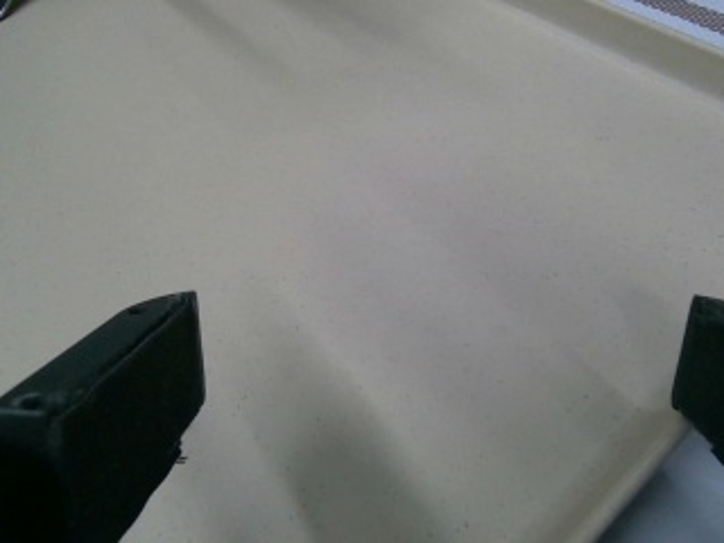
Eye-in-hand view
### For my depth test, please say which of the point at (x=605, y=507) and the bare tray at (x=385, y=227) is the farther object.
bare tray at (x=385, y=227)

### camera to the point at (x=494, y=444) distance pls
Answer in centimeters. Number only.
10.7

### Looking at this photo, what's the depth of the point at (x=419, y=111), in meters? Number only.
0.165

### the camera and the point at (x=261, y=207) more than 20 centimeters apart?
No

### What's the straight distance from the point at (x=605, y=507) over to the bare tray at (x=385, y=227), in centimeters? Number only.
8.7

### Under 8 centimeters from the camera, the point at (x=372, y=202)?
No

